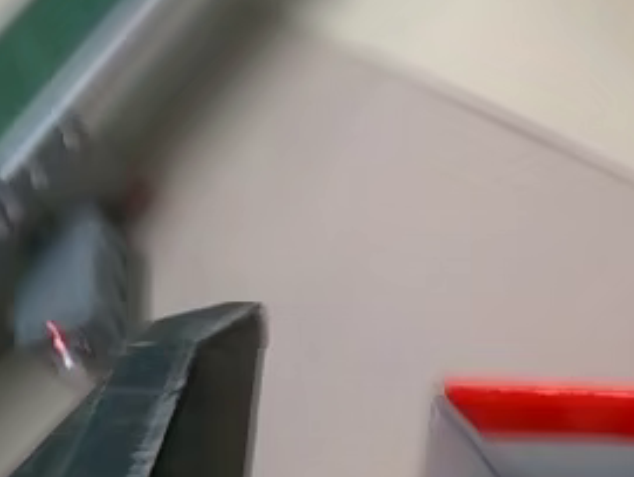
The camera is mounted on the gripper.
Depth comparison of the spot at <541, 358> and the spot at <139, 244>: the farther is the spot at <139, 244>.
The distance from the camera to the spot at <314, 118> is 43.5 cm.
Measured point to point, the spot at <139, 244> and the spot at <167, 176> are 4.0 cm apart.
